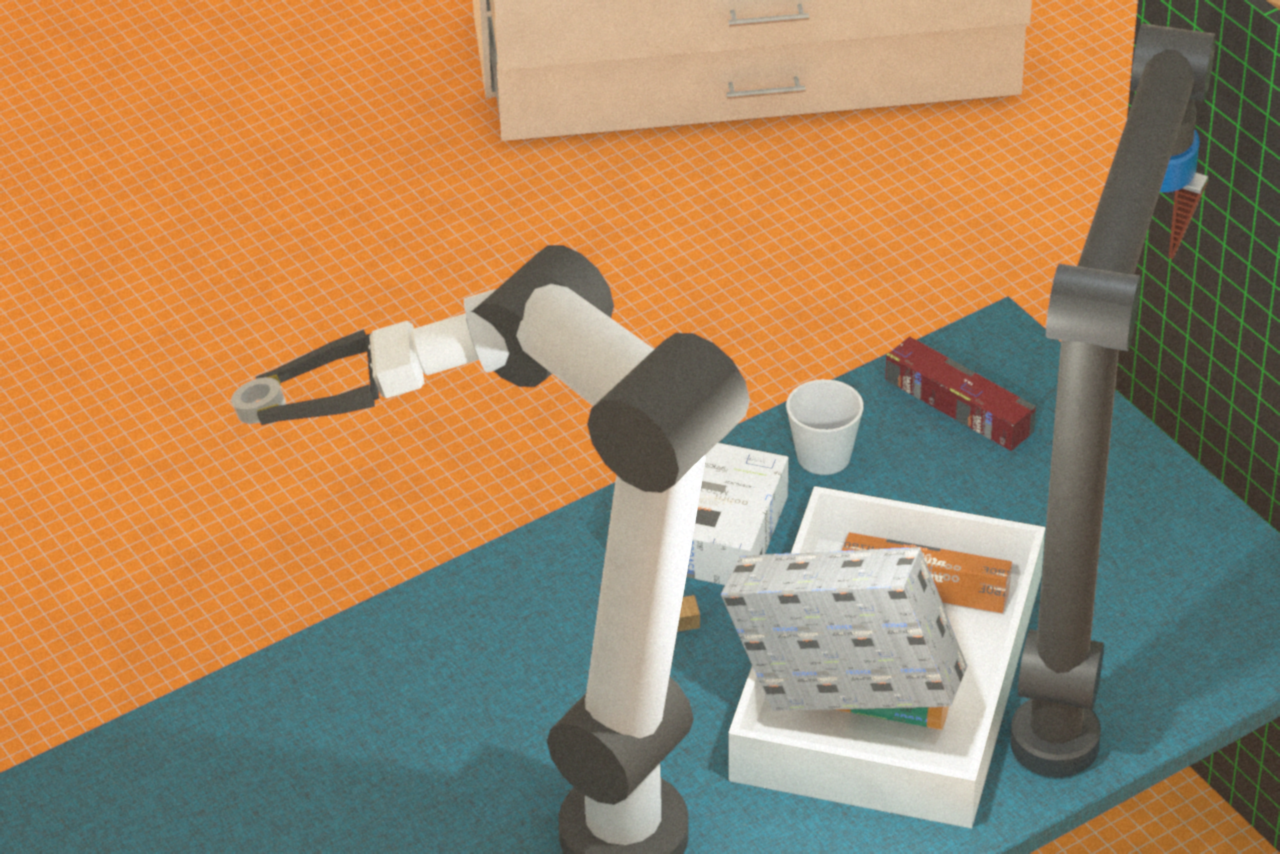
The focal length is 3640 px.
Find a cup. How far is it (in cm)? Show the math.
Position in the image: (824, 424)
Endpoints: (825, 380), (825, 474)
Size in pixels = 474 - 380 = 94 px
Actual size ≈ 10.9 cm
Depth = focal length × actual size / size in pixels = 3640 × 10.9 / 94 = 422.1 cm
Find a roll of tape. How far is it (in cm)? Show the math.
Position in the image: (254, 393)
Endpoints: (235, 410), (281, 390)
Size in pixels = √((281 - 235)² + (410 - 390)²) = 50 px
Actual size ≈ 5.1 cm
Depth = focal length × actual size / size in pixels = 3640 × 5.1 / 50 = 371.3 cm
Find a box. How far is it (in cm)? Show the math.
Position in the image: (845, 629)
Endpoints: (739, 636), (951, 626)
Size in pixels = √((951 - 739)² + (636 - 626)²) = 212 px
Actual size ≈ 22.1 cm
Depth = focal length × actual size / size in pixels = 3640 × 22.1 / 212 = 379.5 cm
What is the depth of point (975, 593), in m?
3.98
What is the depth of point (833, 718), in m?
3.89
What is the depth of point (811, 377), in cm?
541.0
